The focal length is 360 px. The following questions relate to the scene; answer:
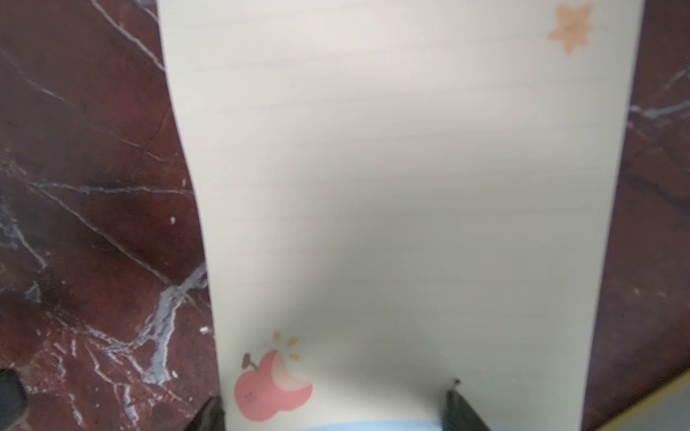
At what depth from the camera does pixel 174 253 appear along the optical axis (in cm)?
11.2

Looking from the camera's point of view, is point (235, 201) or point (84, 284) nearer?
point (235, 201)

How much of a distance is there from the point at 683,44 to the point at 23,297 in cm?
20.3

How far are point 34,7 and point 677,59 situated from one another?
15.8 cm

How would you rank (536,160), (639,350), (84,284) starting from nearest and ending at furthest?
(536,160) → (639,350) → (84,284)

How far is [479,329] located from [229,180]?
2.85 inches

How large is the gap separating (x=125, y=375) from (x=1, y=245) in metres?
0.06

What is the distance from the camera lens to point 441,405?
10.2cm

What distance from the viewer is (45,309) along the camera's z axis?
5.01 inches

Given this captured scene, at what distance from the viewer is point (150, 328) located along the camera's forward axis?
0.12 meters

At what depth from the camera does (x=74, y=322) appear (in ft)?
0.42

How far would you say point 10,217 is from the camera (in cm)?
11.7

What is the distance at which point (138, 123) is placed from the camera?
0.329 ft

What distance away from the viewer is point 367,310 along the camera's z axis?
95 millimetres

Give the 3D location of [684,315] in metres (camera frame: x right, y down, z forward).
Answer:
(0.086, 0.024, 0.096)

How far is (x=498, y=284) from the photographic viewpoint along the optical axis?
0.294 feet

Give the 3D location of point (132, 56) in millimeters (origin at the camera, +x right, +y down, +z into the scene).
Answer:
(-57, -40, 94)

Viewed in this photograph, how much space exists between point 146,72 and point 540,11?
95 millimetres

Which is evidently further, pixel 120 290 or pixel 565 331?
pixel 120 290

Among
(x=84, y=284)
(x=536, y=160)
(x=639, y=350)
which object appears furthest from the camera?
(x=84, y=284)

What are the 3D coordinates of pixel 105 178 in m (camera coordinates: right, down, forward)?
(-0.073, -0.011, 0.107)

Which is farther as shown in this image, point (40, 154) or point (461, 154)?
point (40, 154)
